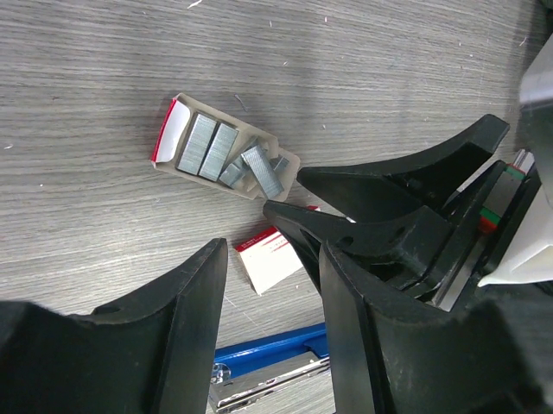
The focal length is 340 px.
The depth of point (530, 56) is 0.363 m.
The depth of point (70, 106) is 0.167 m.
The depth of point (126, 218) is 0.196 m.
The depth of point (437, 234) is 0.109 m.
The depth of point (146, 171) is 0.194 m.
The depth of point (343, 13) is 0.231 m.
